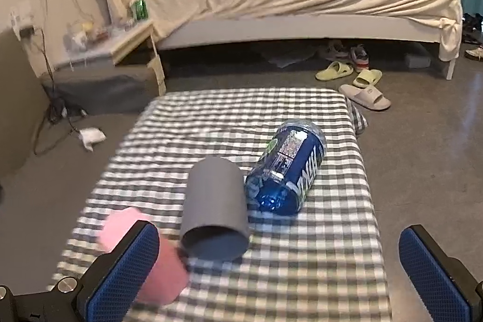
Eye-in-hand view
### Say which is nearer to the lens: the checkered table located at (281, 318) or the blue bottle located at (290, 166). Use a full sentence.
Of the checkered table located at (281, 318) and the blue bottle located at (290, 166), the one in front from the camera's view is the checkered table.

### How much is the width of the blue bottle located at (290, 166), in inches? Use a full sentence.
The breadth of the blue bottle located at (290, 166) is about 2.7 in.

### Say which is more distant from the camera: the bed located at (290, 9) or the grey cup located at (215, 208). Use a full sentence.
Of the bed located at (290, 9) and the grey cup located at (215, 208), the more remote from the camera is the bed.

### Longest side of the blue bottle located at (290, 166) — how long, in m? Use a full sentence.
The span of the blue bottle located at (290, 166) along its longest direction is 0.128 m.

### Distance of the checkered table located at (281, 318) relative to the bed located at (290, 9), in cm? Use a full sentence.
Between the bed located at (290, 9) and the checkered table located at (281, 318), the distance is 153.9 cm.

